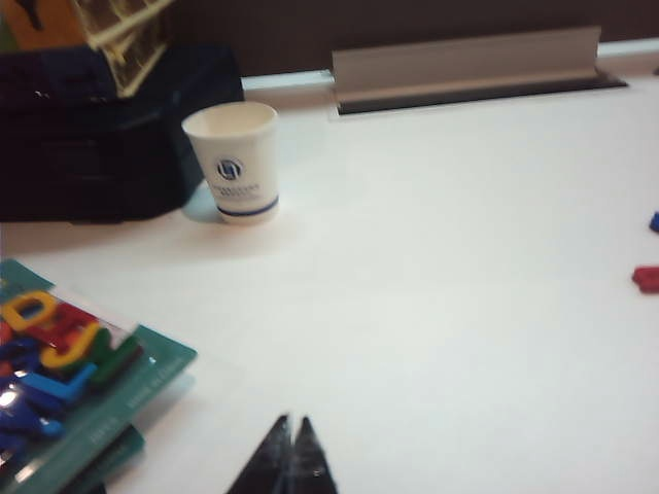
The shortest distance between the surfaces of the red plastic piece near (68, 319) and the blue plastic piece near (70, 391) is 17 mm.
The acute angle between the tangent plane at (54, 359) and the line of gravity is 86°.
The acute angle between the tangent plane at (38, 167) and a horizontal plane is 90°.
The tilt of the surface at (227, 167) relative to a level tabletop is 82°.
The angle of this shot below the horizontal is 36°.
